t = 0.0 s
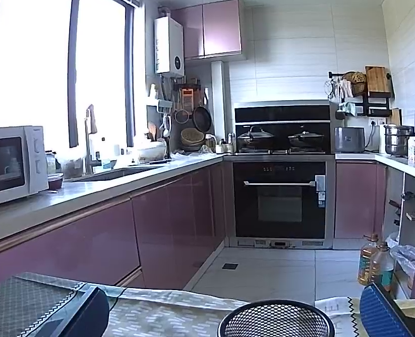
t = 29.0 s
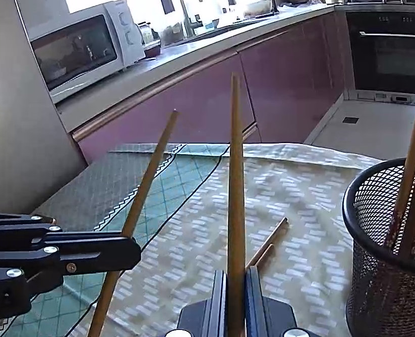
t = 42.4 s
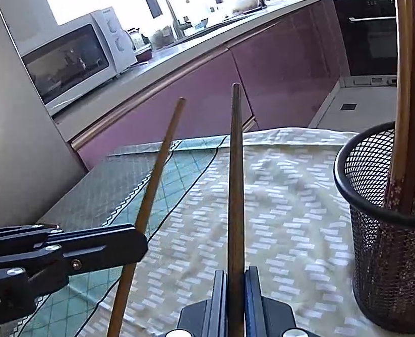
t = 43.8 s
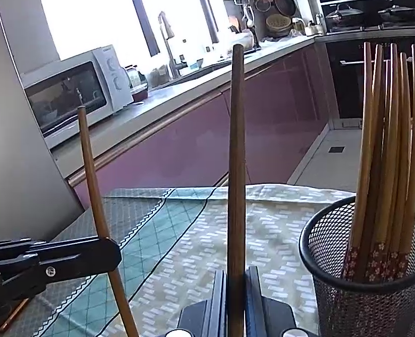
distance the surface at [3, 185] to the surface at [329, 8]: 2.66 m
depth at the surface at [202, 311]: 0.09 m
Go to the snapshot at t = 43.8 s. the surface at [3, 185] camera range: 0.49 m
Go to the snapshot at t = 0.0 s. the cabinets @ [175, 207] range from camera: 1.70 m
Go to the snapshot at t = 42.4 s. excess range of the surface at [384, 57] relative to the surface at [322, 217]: 1.69 m
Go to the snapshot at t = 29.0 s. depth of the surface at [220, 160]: 0.41 m
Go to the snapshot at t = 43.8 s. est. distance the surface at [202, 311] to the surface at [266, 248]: 0.25 m
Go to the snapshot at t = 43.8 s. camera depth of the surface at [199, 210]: 0.44 m
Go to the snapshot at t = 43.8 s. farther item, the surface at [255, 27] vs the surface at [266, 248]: The surface at [255, 27]
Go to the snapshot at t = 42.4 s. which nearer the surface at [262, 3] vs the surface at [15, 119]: The surface at [15, 119]
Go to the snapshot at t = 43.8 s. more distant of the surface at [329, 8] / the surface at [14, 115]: The surface at [329, 8]
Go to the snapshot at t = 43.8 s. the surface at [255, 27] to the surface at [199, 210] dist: 2.37 m
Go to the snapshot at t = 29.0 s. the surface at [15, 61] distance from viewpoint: 0.46 m
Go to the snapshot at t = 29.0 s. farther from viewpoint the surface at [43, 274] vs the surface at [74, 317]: The surface at [74, 317]
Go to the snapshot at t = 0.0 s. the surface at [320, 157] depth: 2.29 m
